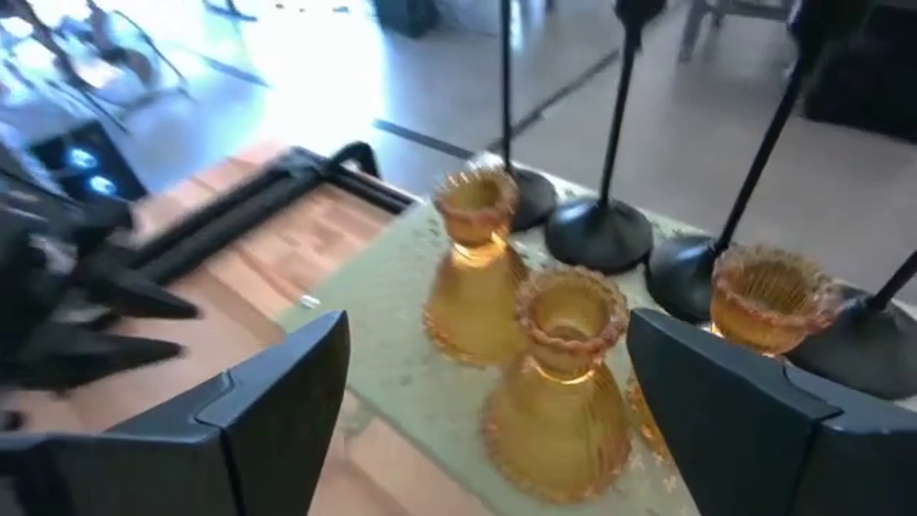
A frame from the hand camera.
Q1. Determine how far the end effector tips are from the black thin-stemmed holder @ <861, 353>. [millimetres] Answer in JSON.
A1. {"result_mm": 213}

